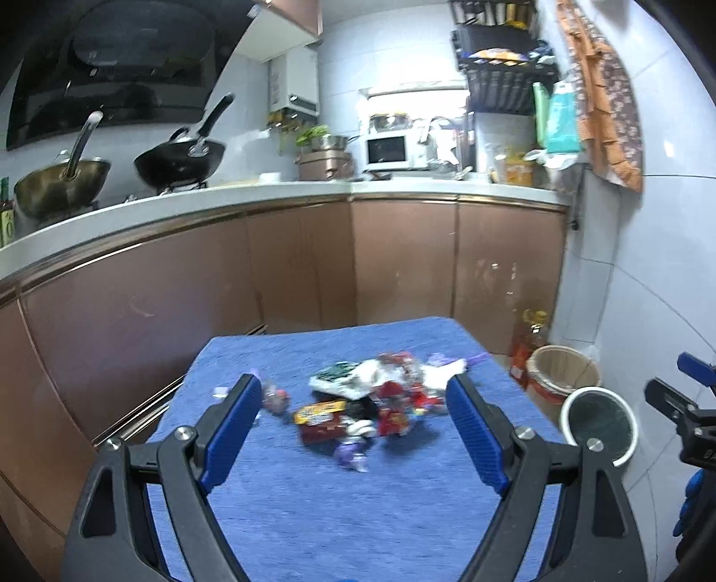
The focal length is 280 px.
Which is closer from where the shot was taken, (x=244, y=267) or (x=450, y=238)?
(x=244, y=267)

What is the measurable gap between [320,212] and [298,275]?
0.246 m

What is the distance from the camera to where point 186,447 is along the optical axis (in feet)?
0.203

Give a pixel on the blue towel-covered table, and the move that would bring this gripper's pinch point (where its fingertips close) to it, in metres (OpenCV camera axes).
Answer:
[313, 514], offset (-0.044, 0.190, 0.093)

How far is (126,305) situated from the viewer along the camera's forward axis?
0.381 meters

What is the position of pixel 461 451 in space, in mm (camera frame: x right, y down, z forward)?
(134, 189, 289)

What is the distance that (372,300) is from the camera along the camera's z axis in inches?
49.69

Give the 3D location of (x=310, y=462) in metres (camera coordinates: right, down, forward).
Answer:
(-0.054, 0.198, 0.293)

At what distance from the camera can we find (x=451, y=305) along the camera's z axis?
43.64 inches

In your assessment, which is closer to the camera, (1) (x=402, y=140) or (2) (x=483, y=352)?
(2) (x=483, y=352)

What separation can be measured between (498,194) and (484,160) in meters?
0.582

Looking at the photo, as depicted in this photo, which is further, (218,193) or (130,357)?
(218,193)

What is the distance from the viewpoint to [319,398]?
407 mm

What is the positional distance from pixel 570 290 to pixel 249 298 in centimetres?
104.6

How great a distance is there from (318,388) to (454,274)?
843 mm

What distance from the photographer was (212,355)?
0.520m

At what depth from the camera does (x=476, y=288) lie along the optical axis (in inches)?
40.76

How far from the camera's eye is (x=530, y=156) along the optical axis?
78.4 centimetres
